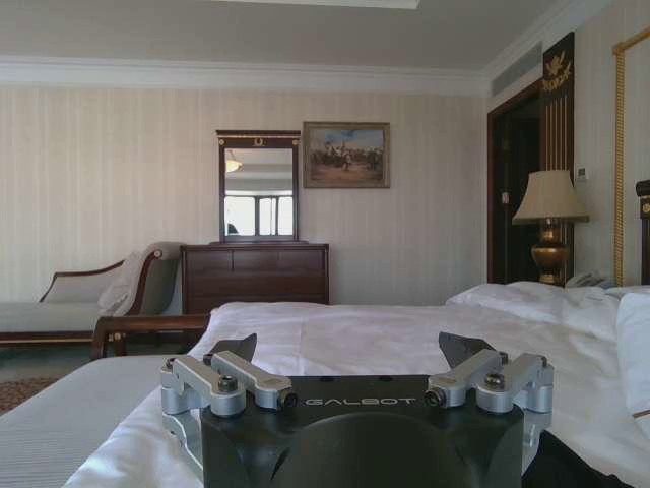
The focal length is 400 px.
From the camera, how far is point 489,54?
136.45 inches

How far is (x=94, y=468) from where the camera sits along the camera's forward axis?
1.622 feet

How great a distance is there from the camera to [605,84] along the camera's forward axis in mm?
2375

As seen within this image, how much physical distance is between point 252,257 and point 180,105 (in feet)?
5.209

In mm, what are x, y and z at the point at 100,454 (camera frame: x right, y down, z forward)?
(-302, 273, 528)

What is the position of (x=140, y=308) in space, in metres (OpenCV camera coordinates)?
(-1.331, 0.423, 2.849)

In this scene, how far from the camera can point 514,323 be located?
1271 millimetres

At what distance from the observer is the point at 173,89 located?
356.0 centimetres

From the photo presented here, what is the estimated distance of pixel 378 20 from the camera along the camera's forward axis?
9.585 feet

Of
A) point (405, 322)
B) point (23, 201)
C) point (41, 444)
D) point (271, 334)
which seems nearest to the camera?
point (41, 444)

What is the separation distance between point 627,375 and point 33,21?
12.778 ft

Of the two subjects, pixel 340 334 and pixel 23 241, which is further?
pixel 23 241

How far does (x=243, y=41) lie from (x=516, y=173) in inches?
103.58

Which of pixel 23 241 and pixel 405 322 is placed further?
pixel 23 241

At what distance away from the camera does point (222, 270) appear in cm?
314.6

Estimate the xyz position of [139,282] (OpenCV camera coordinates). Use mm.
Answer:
(-1331, 233, 2834)

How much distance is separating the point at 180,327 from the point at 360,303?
2.309m

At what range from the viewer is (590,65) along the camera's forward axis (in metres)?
2.495

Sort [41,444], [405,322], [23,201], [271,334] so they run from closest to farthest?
[41,444] → [271,334] → [405,322] → [23,201]

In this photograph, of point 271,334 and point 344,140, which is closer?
point 271,334

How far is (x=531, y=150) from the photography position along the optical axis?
11.772ft

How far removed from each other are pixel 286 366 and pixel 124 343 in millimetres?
2365

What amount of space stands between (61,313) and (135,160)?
143.9cm
